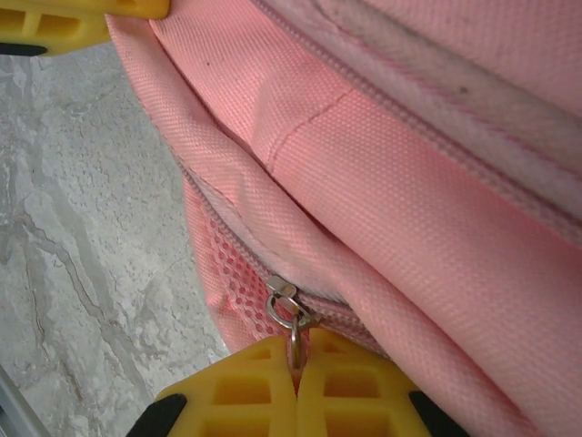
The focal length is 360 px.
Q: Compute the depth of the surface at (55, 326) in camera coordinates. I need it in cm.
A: 21.3cm or so.
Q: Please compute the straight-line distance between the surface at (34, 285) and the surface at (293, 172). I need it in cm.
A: 23.5cm
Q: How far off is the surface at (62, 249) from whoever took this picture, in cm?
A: Maybe 22.3cm.
